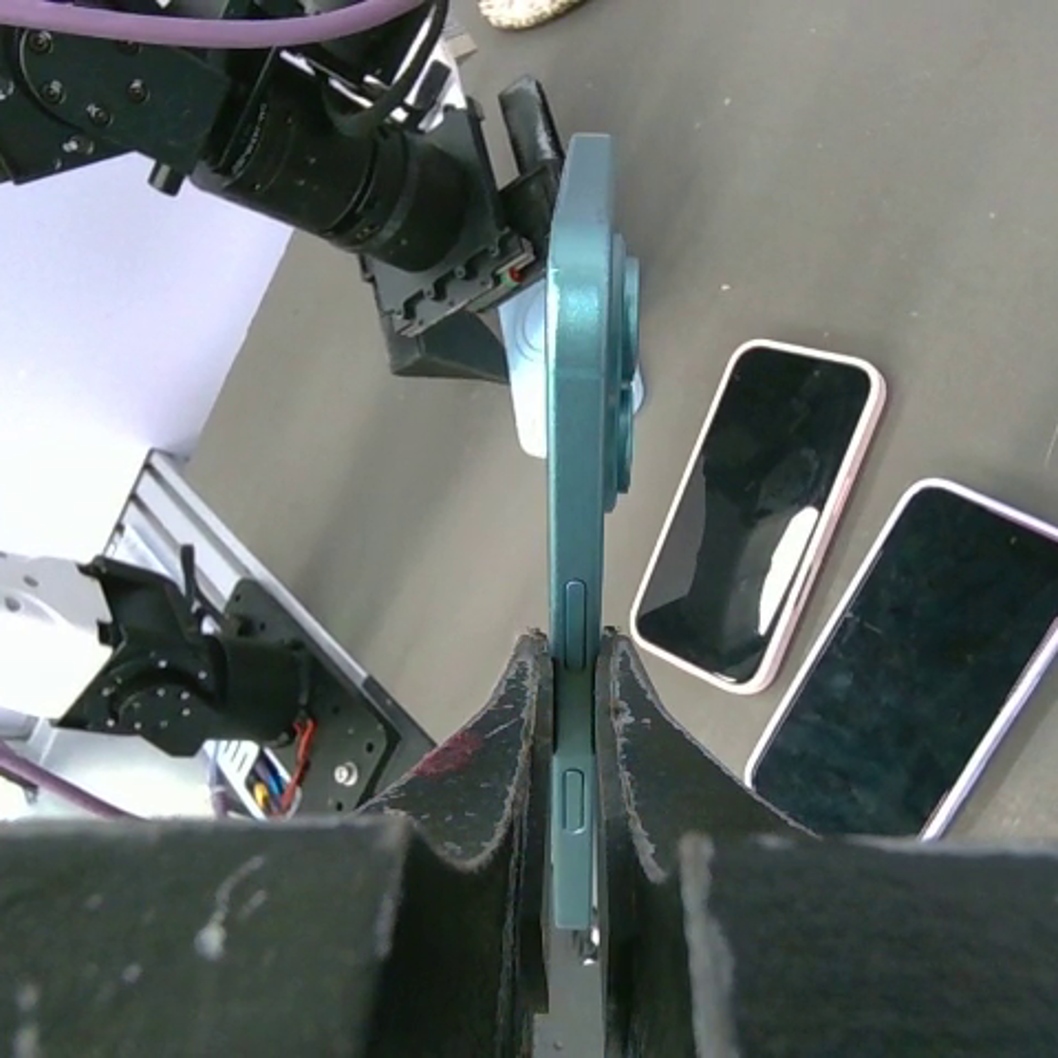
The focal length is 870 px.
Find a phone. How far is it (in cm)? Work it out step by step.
Position in the image: (792, 417)
Edges: (690, 670), (819, 351)
Span in the image = √((819 − 690)² + (670 − 351)²) = 344 px
True span ≈ 15.0 cm
Distance = focal length × true span ÷ span in the image = 870 × 15.0 ÷ 344 = 37.9 cm
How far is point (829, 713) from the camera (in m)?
0.342
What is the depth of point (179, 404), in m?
0.732
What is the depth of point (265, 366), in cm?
66.1
